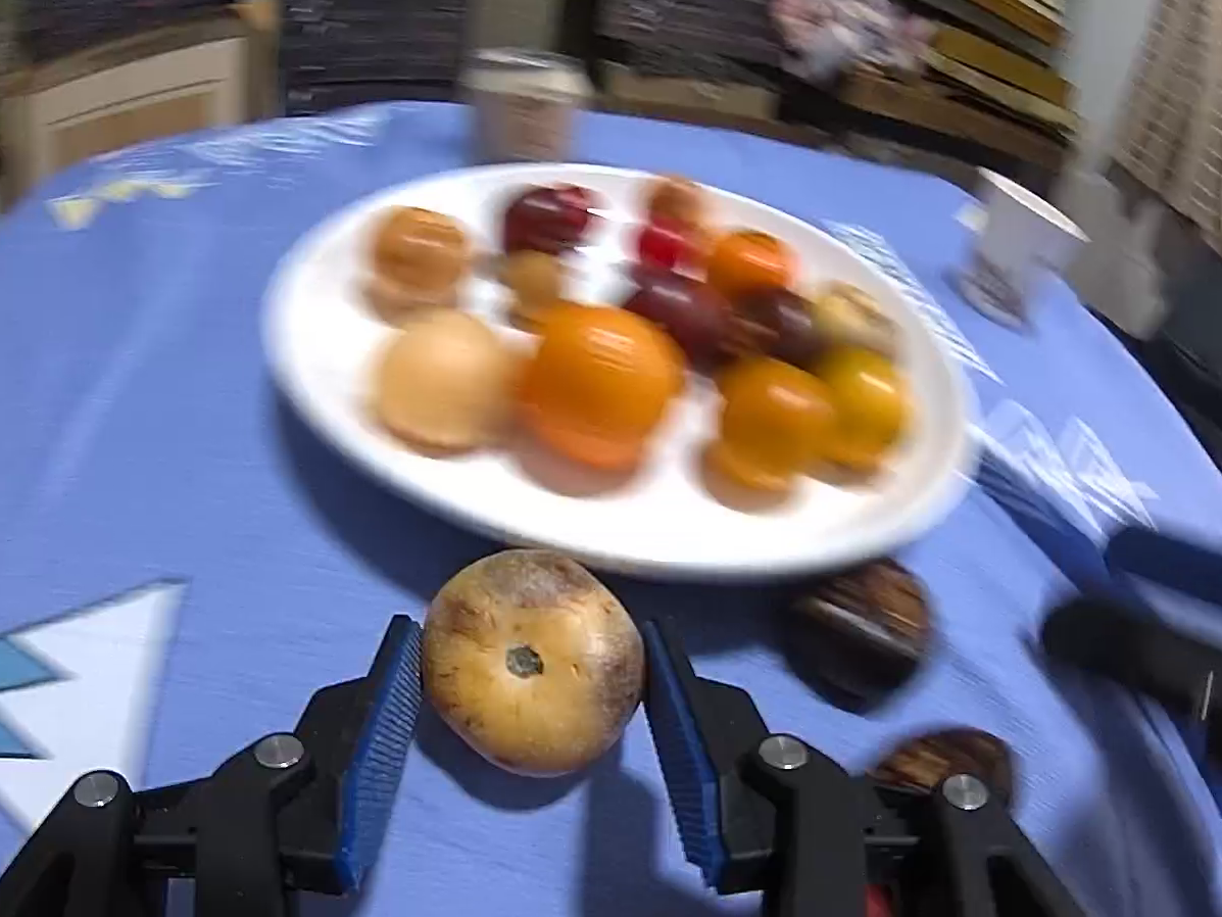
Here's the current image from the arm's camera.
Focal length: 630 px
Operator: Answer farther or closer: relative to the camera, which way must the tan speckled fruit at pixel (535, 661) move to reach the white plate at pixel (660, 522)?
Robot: Farther
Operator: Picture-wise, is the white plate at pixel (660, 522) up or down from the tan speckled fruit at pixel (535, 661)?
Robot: Up
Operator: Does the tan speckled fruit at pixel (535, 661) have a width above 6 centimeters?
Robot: No
